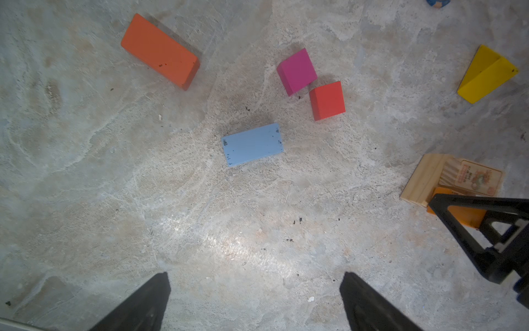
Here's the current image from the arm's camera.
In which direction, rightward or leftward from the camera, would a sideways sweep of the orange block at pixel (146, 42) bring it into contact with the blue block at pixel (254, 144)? Rightward.
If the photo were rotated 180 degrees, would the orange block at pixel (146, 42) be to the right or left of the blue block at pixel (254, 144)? Right.
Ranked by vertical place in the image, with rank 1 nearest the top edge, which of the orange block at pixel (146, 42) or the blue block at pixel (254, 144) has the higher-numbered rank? The blue block.
